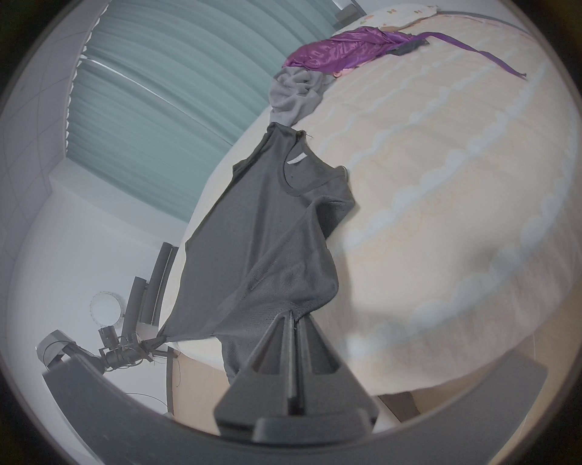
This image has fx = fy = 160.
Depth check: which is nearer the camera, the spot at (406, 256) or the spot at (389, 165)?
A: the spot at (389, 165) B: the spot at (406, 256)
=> B
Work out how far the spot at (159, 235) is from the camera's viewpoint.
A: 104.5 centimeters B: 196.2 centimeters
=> B
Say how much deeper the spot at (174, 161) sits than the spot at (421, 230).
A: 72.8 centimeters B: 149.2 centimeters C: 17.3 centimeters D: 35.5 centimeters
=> B
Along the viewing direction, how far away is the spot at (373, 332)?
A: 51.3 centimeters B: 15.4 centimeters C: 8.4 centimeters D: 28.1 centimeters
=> C
